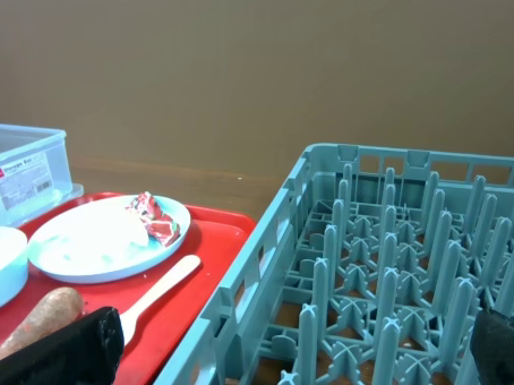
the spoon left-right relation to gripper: Left.
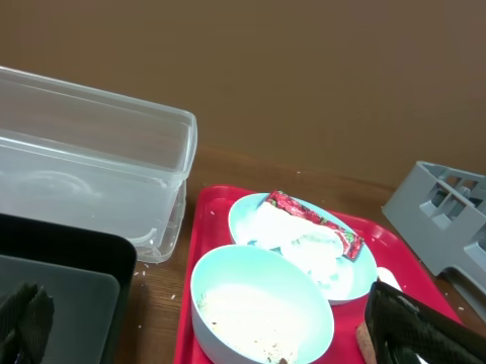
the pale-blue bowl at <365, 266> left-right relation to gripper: Right.
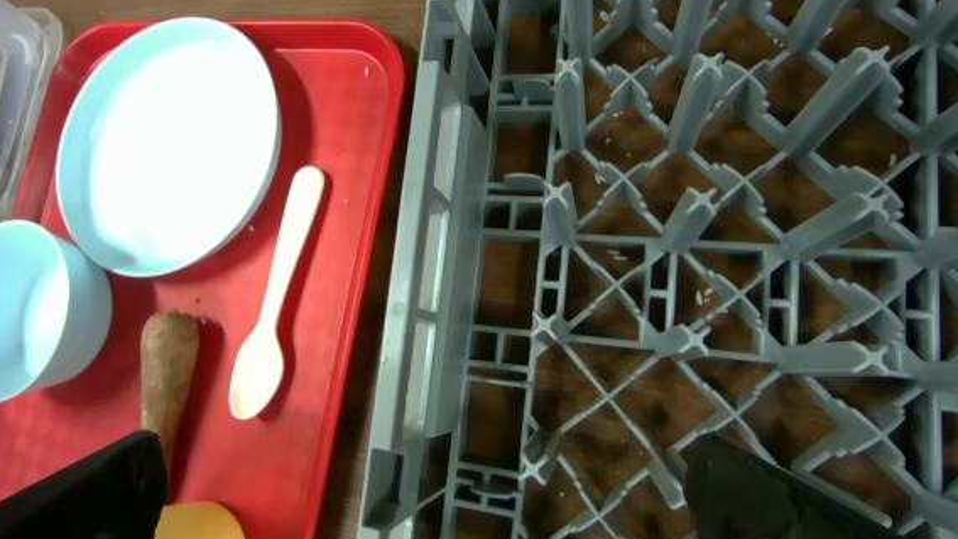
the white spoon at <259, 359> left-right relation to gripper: Left.
